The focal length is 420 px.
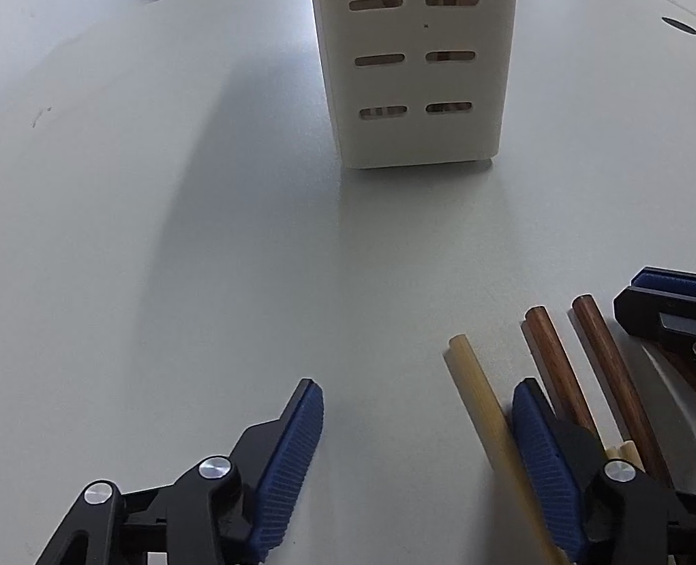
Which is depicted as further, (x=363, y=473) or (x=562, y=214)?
(x=562, y=214)

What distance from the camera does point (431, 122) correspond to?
6.42 inches

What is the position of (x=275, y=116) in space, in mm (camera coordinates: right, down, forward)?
(-46, -98, 234)

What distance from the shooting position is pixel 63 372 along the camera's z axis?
0.14 meters

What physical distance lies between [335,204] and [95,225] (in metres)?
0.14

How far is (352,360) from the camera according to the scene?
0.434 ft

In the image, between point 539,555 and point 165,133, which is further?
point 165,133

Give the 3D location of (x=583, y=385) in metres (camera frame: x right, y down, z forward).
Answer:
(0.074, 0.033, 0.114)

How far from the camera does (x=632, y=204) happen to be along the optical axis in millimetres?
159

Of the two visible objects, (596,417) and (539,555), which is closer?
(539,555)

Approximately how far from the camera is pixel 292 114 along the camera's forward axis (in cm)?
23.3

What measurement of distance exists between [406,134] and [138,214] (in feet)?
0.46

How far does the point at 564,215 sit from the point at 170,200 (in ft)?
0.62

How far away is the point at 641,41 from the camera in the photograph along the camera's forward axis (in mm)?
289

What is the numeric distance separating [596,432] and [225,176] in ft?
0.65

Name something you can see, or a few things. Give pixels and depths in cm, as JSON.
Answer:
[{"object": "cream slotted utensil holder", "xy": [418, 23], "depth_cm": 12.9}, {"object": "pale chopstick", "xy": [472, 384], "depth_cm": 12.0}]

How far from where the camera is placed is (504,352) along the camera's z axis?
126mm

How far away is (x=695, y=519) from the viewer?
4.8 cm
